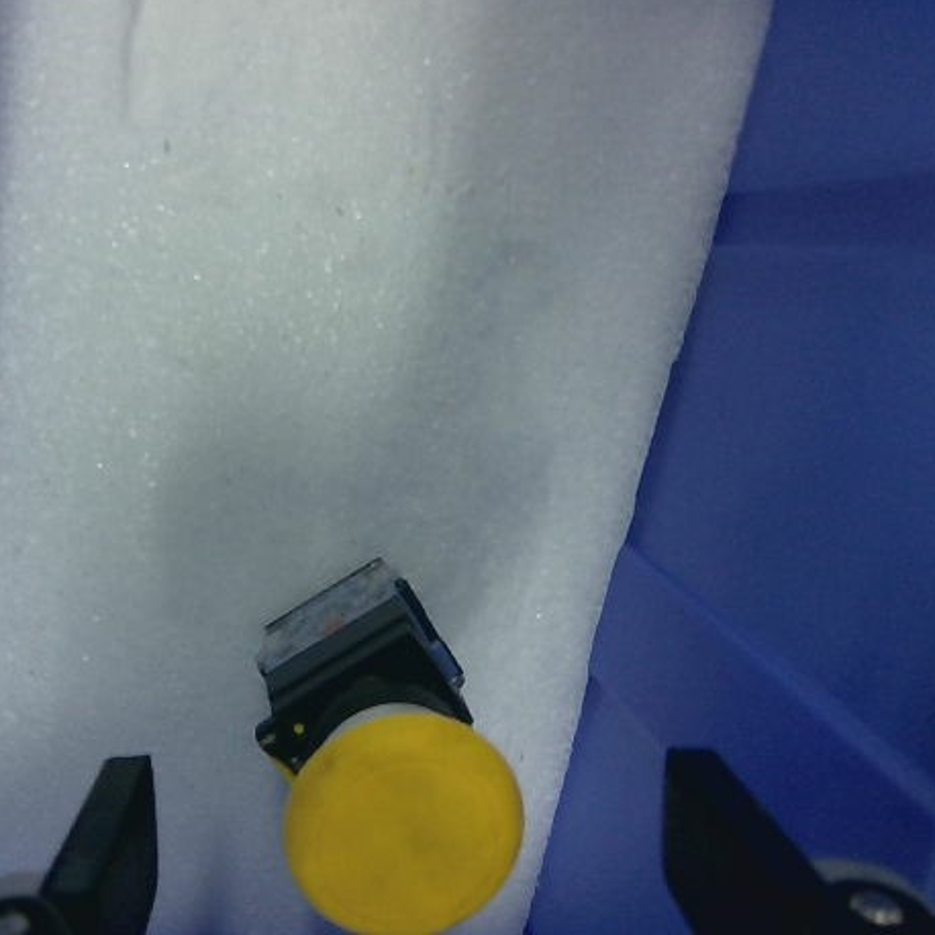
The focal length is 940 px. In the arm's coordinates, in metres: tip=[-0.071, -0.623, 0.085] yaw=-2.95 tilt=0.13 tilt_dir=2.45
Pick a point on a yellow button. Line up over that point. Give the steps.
Yellow button: at (403, 823)
Going straight down, the gripper lands at: (403, 787)
Offset right in the picture ≈ -0.002 m
Offset up in the picture ≈ 0.001 m
Picture right, in the arm's axes = (cos(yaw), sin(yaw)) = (cos(-2.95), sin(-2.95)) = (-0.982, -0.190)
Picture up, in the arm's axes = (-sin(yaw), cos(yaw)) = (0.190, -0.982)
Move = offset right * picture right + offset up * picture up = -0.002 * (-0.982, -0.190) + 0.001 * (0.190, -0.982) = (0.002, -0.001) m
Goal = tip + move = (-0.071, -0.623) + (0.002, -0.001) = (-0.069, -0.624) m
Distance to move = sqrt(0.002^2 + (-0.001)^2) = 0.002 m
Lined up already (within 0.02 m)? 0.002 < 0.02, so yes
